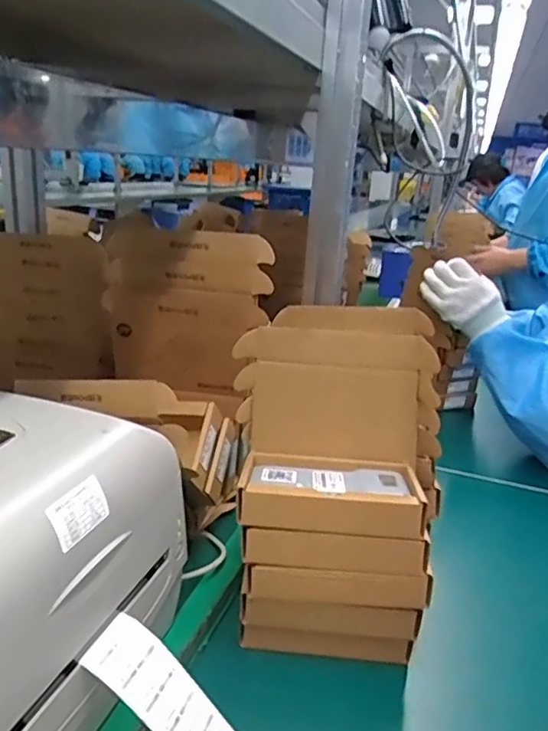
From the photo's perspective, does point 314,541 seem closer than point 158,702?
No

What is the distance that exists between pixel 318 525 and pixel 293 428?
0.09 m

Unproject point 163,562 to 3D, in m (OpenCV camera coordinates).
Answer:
(-0.076, 0.135, 0.400)

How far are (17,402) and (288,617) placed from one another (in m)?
0.24

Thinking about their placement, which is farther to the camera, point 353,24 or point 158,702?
point 353,24

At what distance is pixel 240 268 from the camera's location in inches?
21.11

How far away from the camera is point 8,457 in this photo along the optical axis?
31.1cm

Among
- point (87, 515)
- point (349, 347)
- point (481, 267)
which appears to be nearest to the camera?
point (87, 515)

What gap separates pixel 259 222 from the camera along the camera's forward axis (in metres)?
1.10

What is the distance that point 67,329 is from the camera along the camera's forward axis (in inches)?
22.94

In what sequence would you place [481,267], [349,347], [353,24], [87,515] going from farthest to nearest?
[481,267] > [353,24] > [349,347] > [87,515]

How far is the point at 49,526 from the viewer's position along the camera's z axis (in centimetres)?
28.9

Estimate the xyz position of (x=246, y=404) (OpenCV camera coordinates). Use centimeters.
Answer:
(-2.3, 3.2, 47.8)

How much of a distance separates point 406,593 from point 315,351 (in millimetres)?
191

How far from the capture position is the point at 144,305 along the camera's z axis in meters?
0.53

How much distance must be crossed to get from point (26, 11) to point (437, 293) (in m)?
0.69

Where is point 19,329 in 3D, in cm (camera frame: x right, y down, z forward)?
(-25.5, -3.6, 58.2)

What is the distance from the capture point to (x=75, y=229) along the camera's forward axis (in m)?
0.93

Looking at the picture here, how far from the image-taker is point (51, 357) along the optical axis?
0.58 metres

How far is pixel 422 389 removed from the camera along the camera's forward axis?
0.46 meters

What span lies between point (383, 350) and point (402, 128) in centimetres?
92.9

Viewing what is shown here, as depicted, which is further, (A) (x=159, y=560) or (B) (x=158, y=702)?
(A) (x=159, y=560)

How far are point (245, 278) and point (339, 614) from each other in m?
0.29
